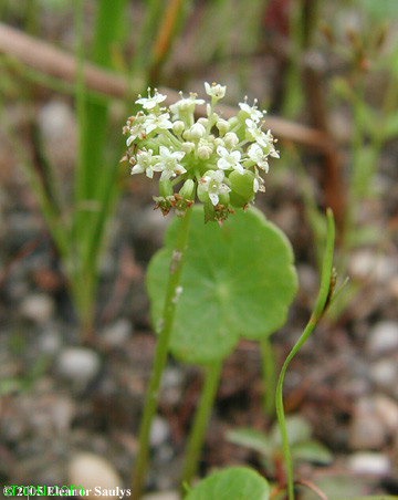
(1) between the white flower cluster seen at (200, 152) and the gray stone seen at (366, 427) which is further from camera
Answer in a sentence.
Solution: As for the white flower cluster seen at (200, 152) and the gray stone seen at (366, 427), the farther away is the gray stone.
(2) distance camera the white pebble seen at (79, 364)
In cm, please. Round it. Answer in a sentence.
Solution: Measured from the camera, the white pebble seen at (79, 364) is 16cm away.
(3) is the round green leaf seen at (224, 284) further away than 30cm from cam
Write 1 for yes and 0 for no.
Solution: 0
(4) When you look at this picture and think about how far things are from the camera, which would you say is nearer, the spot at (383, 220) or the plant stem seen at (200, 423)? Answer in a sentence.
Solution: Measured from the camera, the closer of the spot at (383, 220) and the plant stem seen at (200, 423) is the plant stem seen at (200, 423).
